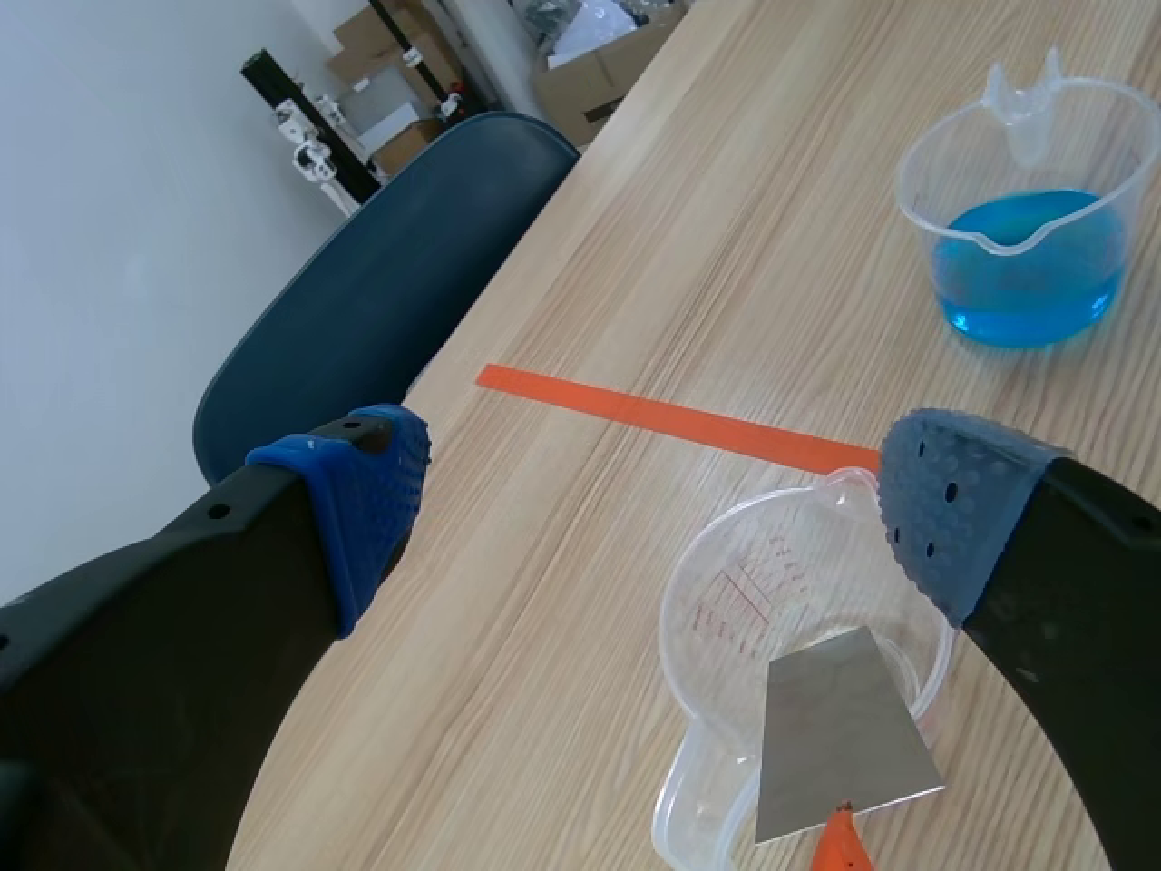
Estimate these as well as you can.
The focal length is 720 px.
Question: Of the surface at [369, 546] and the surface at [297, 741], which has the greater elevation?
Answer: Of the surface at [369, 546] and the surface at [297, 741], the surface at [369, 546] is higher.

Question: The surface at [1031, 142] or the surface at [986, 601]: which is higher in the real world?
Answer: The one that's higher is the surface at [986, 601].

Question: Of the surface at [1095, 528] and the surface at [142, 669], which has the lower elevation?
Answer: Of the surface at [1095, 528] and the surface at [142, 669], the surface at [1095, 528] is lower.

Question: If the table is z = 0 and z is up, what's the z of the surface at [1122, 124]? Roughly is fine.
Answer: The surface at [1122, 124] is 3 in above the table.

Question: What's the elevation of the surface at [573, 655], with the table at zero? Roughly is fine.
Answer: Measured up from the table, the surface at [573, 655] is at 0 in.

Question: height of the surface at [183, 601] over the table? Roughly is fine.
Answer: Relative to the table, the height of the surface at [183, 601] is 10 in.

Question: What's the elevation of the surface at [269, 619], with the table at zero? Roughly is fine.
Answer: Relative to the table, the height of the surface at [269, 619] is 10 in.

